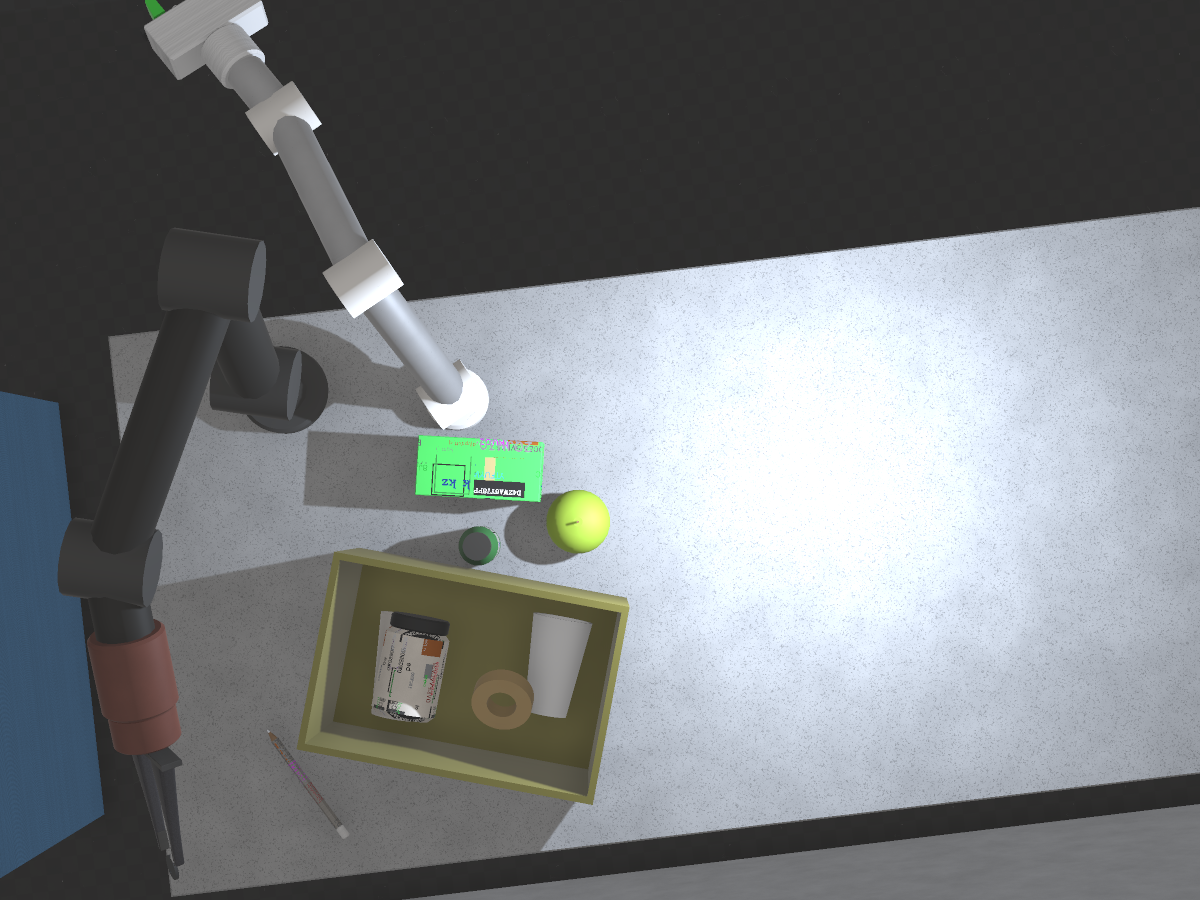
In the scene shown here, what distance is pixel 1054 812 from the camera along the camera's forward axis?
3.192 metres

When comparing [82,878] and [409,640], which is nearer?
[409,640]

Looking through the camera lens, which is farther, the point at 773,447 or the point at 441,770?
the point at 773,447

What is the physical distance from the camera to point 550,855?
319.0 centimetres

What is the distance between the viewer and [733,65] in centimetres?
322.6

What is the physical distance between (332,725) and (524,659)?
22.1cm

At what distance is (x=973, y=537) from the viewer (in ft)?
7.472

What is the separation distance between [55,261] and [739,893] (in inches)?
56.17

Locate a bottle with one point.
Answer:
(479,545)

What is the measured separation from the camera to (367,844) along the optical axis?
2267 millimetres

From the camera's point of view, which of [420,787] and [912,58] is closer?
[420,787]

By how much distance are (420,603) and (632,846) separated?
1.050 m

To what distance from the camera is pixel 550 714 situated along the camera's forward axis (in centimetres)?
221.4

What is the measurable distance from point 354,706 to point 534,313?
477 millimetres

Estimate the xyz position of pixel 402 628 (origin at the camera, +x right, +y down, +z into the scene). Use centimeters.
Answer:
(-20.6, 18.6, 214.7)

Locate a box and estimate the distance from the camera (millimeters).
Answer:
(479,468), 2202 millimeters

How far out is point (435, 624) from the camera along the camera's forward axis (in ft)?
7.046

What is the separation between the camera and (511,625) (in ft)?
7.452

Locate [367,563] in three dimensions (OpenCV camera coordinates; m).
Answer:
(-0.232, 0.113, 2.057)
